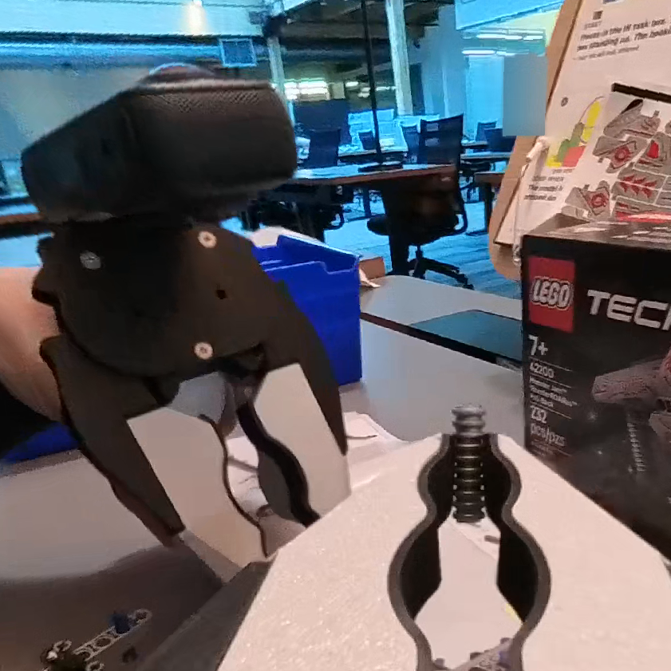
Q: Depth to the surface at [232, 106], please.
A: 181 millimeters.
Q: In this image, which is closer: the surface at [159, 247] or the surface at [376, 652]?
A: The surface at [376, 652].
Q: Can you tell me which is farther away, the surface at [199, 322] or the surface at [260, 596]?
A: The surface at [199, 322].
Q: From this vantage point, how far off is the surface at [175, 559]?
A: 334 millimeters.
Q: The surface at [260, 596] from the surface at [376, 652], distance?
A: 20 millimeters.
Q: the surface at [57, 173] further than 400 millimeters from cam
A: No.
